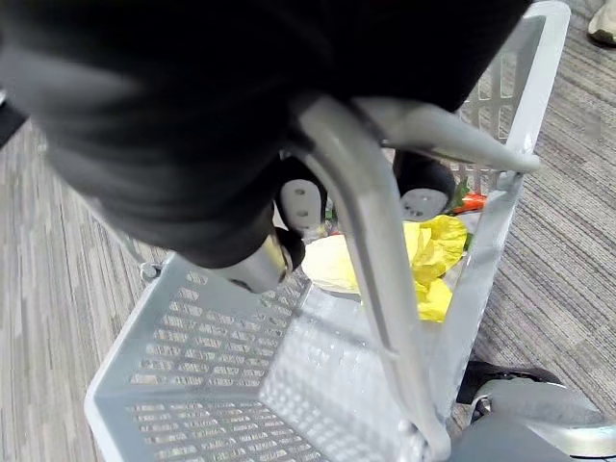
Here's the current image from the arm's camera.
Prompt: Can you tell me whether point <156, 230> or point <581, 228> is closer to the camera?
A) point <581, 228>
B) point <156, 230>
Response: B

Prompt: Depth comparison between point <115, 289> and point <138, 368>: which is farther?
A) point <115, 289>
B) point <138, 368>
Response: A

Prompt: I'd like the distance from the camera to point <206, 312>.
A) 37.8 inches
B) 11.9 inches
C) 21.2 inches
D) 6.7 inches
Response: B

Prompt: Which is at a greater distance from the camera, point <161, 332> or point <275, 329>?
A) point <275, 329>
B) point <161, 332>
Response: A

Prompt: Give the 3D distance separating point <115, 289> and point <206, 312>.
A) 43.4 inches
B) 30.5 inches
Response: B

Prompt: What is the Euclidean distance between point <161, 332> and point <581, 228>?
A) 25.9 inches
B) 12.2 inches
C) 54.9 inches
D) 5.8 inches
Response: A

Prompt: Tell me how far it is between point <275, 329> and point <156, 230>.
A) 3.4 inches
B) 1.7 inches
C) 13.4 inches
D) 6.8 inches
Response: C

